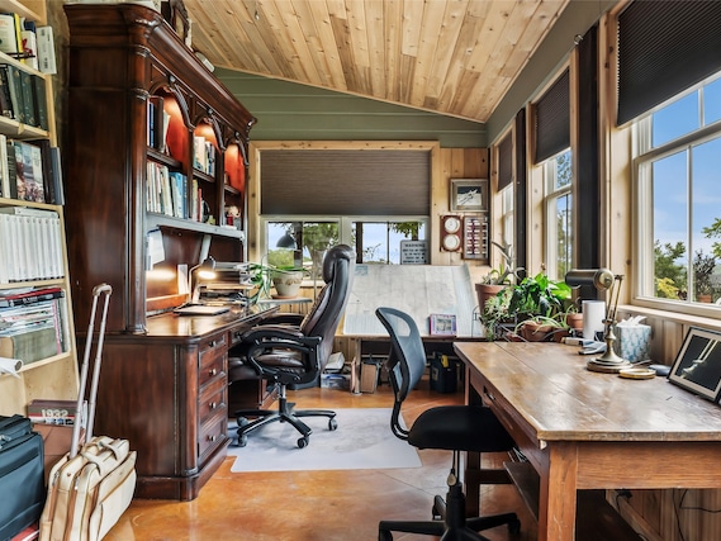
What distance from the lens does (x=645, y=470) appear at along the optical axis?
1.13m

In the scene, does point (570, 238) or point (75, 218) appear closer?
point (75, 218)

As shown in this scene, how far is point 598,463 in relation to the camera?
113 cm

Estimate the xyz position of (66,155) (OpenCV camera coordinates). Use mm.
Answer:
(-1453, -571, 2463)

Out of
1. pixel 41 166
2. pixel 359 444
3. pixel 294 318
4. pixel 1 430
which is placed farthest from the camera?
pixel 294 318

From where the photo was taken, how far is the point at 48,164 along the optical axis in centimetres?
220

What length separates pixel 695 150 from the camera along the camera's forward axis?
2015 millimetres

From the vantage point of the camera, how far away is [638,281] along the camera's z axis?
96.1 inches

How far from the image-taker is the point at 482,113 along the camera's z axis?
5064 millimetres

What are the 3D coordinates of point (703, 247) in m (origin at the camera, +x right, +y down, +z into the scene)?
(1.40, -0.09, 1.96)

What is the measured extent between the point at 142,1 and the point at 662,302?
282cm

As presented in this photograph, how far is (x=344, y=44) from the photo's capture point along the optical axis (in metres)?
4.20

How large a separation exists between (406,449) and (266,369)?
1023mm

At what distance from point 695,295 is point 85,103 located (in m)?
2.95

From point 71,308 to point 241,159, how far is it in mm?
2346

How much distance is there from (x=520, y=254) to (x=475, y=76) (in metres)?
1.58

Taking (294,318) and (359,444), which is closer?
(359,444)

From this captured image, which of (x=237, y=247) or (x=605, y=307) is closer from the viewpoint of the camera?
(x=605, y=307)

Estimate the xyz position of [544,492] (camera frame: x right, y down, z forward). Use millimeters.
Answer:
(437, 527, 1151)

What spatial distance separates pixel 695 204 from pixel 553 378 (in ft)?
3.51

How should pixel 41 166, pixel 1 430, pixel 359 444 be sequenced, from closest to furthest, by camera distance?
pixel 1 430 → pixel 41 166 → pixel 359 444

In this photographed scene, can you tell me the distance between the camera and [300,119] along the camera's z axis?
5.37 metres

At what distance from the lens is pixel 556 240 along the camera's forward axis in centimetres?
369
